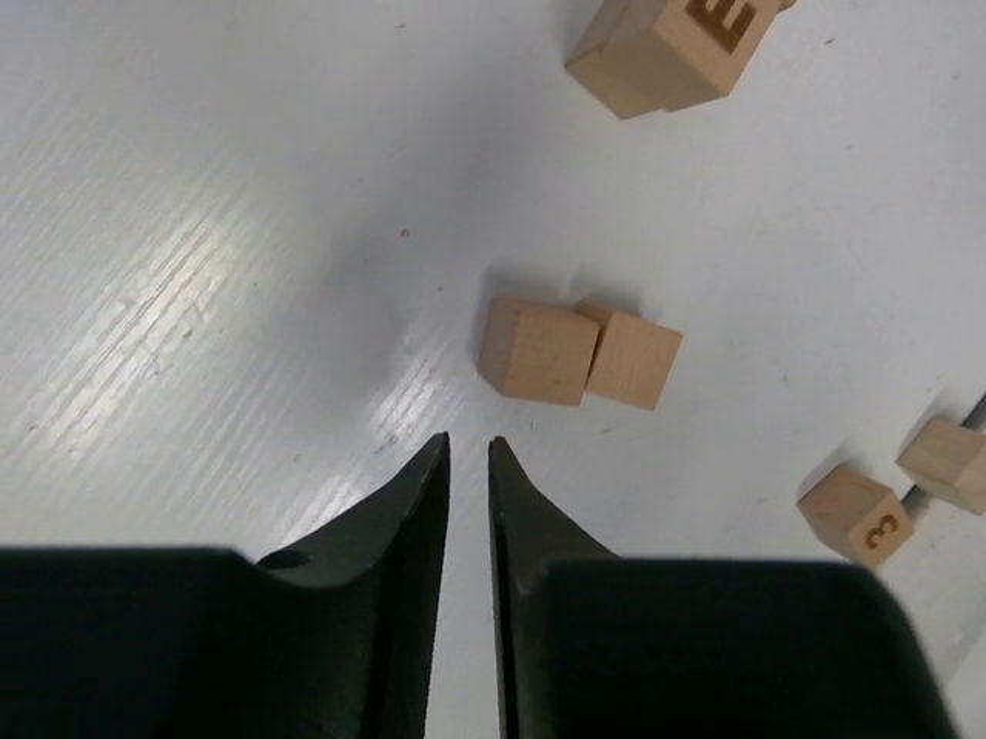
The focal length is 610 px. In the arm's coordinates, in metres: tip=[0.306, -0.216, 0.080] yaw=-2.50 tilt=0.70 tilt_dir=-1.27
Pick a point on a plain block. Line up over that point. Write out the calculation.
Plain block: at (649, 54)
Spot straight below the gripper: (421, 376)
Error right in the image ≈ 0.058 m
Error up in the image ≈ 0.101 m
Image right, in the arm's axes = (cos(yaw), sin(yaw)) = (cos(-2.50), sin(-2.50)) = (-0.801, -0.598)
Image up, in the arm's axes = (-sin(yaw), cos(yaw)) = (0.598, -0.801)
Move = error right × image right + error up × image up = 0.058 × (-0.801, -0.598) + 0.101 × (0.598, -0.801) = (0.014, -0.116) m
Goal = tip + move = (0.306, -0.216) + (0.014, -0.116) = (0.320, -0.332) m
Length of the move = √(0.014² + (-0.116)²) = 0.117 m
Lined up to begin with (within 0.02 m)? 0.117 ≥ 0.02, so no
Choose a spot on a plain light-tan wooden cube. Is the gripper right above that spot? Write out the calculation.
Plain light-tan wooden cube: at (943, 461)
Spot straight below the gripper: (421, 376)
Error right in the image ≈ 0.247 m
Error up in the image ≈ -0.052 m
Image right, in the arm's axes = (cos(yaw), sin(yaw)) = (cos(-2.50), sin(-2.50)) = (-0.801, -0.598)
Image up, in the arm's axes = (-sin(yaw), cos(yaw)) = (0.598, -0.801)
Move = error right × image right + error up × image up = 0.247 × (-0.801, -0.598) + (-0.052) × (0.598, -0.801) = (-0.229, -0.106) m
Goal = tip + move = (0.306, -0.216) + (-0.229, -0.106) = (0.077, -0.322) m
Length of the move = √((-0.229)² + (-0.106)²) = 0.252 m
Lined up (within 0.02 m)? 0.252 ≥ 0.02, so no
